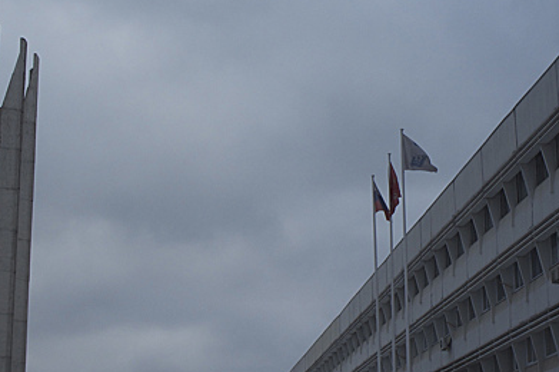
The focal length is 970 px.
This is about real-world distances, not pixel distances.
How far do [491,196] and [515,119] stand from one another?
3.89 metres

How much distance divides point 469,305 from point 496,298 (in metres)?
3.59

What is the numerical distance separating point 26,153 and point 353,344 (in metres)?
23.8

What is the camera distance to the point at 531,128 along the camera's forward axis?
102 ft

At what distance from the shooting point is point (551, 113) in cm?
2938

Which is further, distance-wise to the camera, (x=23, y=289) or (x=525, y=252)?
(x=23, y=289)

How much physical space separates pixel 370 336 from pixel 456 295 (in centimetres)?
1443

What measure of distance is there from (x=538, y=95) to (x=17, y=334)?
3863cm

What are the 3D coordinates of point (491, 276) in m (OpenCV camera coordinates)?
(7.64, 3.31, 36.11)

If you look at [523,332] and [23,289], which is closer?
[523,332]

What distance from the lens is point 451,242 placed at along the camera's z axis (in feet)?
136

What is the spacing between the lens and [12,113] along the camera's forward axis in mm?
60439

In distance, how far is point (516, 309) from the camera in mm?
33454

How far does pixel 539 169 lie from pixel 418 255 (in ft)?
45.9

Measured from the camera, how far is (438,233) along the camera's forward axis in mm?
42127

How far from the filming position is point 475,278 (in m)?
37.3

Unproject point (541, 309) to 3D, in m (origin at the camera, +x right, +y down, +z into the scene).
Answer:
(8.09, 3.86, 31.04)

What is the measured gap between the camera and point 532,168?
106 feet

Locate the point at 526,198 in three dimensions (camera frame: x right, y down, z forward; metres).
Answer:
(8.04, 0.41, 32.64)

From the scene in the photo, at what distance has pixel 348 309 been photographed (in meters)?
59.1
